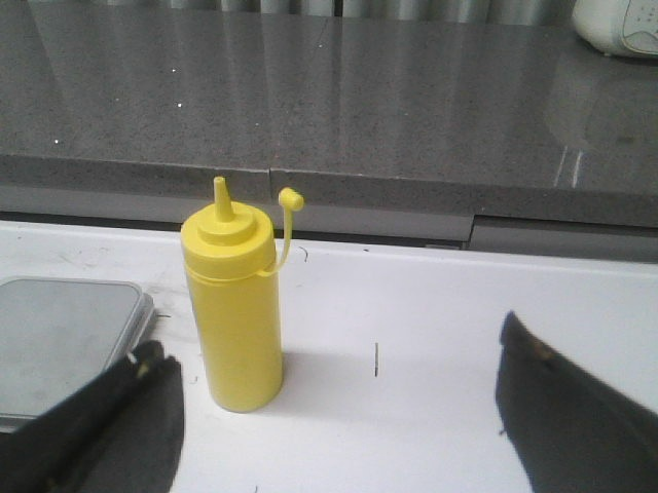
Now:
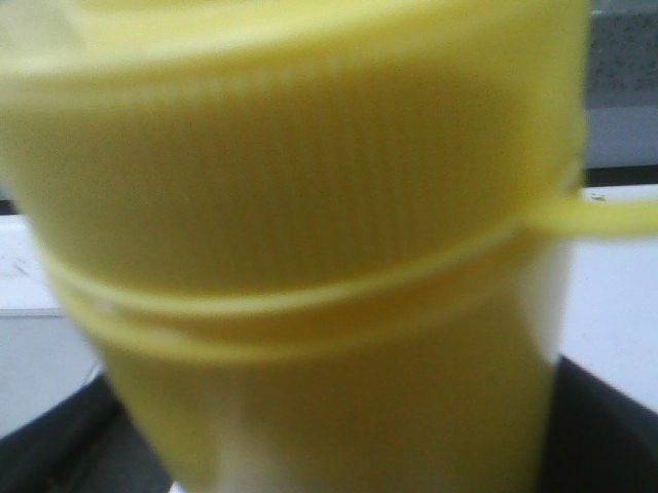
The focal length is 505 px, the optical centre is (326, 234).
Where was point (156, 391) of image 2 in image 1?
on the gripper
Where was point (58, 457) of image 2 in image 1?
on the gripper
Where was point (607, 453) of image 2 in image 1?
on the gripper
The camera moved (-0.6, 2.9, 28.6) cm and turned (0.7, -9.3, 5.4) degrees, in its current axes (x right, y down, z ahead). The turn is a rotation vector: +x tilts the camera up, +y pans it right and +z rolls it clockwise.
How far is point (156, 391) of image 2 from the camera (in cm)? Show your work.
Match in image 1: it moves with the camera, so can't triangulate
Estimated depth ≈ 10.2 cm
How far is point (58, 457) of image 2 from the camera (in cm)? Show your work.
Match in image 1: it moves with the camera, so can't triangulate
Estimated depth ≈ 7.1 cm
